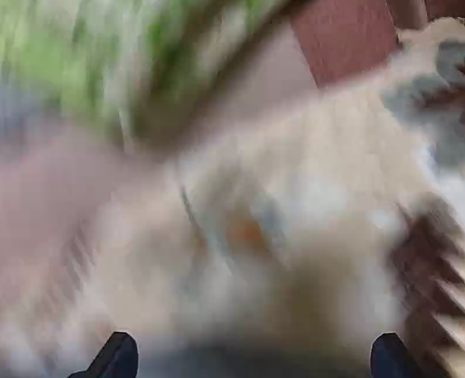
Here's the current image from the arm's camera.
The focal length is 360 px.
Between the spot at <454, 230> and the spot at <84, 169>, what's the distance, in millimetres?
Close to 352 mm.
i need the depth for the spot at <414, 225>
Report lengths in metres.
I'd say 0.205 m.
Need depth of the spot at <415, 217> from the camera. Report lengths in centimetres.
The depth is 20.7 cm.
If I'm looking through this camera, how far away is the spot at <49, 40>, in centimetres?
22.0 cm.
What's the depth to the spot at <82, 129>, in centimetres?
Estimated at 34.0 cm.
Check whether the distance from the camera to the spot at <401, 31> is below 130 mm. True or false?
false
